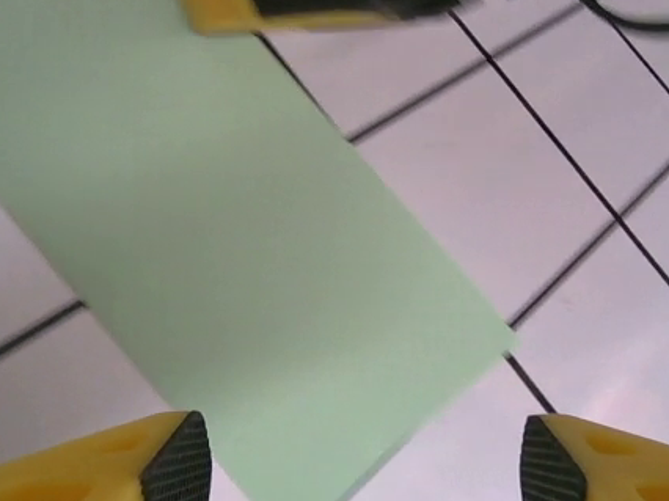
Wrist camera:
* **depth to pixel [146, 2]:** 243 millimetres
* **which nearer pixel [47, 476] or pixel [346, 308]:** pixel [47, 476]
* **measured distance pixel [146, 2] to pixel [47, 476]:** 215 millimetres
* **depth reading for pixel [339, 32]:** 272 millimetres
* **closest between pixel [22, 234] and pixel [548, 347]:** pixel [22, 234]
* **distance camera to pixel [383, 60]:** 276 millimetres
